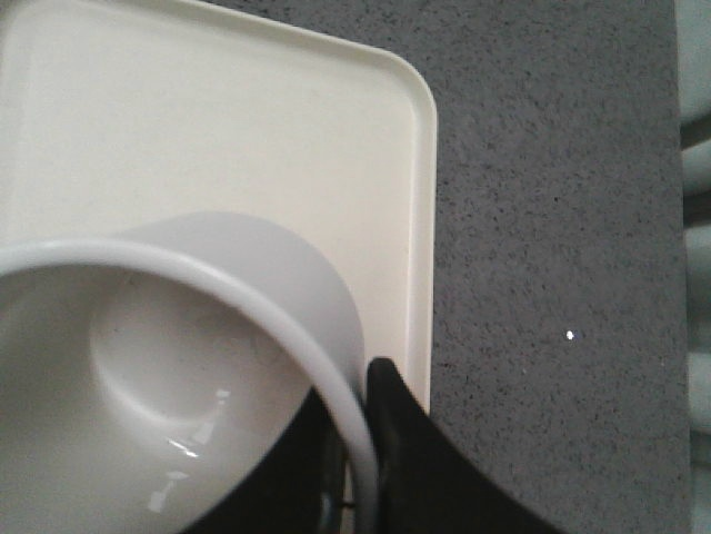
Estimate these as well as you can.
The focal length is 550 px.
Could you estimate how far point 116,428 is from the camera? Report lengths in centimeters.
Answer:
~15.2 centimeters
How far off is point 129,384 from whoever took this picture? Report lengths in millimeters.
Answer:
~161 millimeters
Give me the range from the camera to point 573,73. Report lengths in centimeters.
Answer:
~36.6 centimeters
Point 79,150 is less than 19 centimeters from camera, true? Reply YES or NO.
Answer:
NO
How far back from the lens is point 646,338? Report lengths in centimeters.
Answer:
~36.3 centimeters
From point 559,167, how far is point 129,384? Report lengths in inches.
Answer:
~11.4 inches
